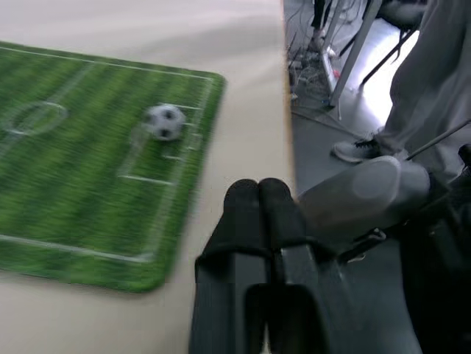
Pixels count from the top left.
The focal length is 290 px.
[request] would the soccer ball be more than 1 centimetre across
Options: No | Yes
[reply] Yes
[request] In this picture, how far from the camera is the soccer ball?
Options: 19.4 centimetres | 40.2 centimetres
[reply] 19.4 centimetres
